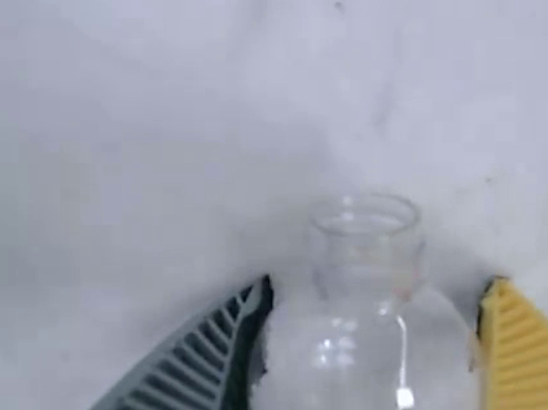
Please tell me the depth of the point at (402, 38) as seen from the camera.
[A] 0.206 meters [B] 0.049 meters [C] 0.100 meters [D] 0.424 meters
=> C
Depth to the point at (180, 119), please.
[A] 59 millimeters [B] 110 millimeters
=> B
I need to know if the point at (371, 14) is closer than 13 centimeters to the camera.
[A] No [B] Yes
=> B
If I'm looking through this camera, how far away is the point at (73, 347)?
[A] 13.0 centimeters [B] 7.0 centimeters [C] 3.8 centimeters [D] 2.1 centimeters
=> A
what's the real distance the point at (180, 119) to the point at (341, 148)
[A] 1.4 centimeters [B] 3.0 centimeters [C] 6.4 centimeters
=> B
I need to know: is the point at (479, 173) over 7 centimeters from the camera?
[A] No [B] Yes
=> B
